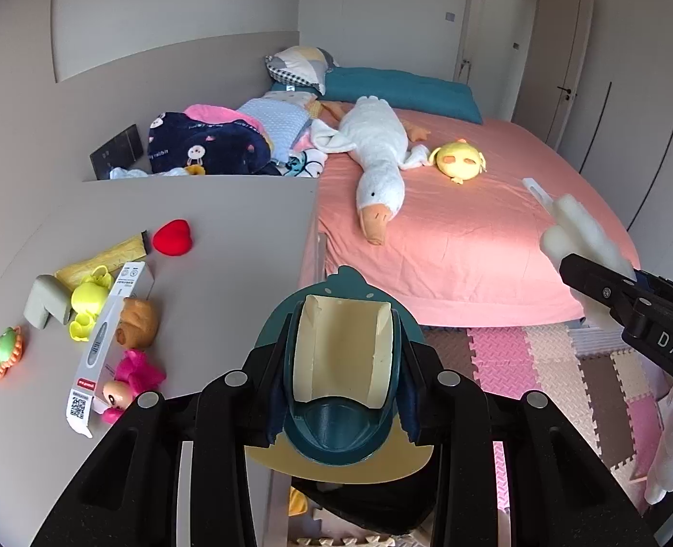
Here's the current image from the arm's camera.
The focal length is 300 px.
true distance the surface at (479,128) to the surface at (231,385) (centimeters): 199.7
pink doll position in the image: (129,383)
pixel of the pink bed: (463,249)
more remote of the surface at (233,322) and the cream insert: surface at (233,322)
pixel of the long white box: (105,335)
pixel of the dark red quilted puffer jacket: Not visible
depth of the surface at (328,105) (centimeters): 148.1
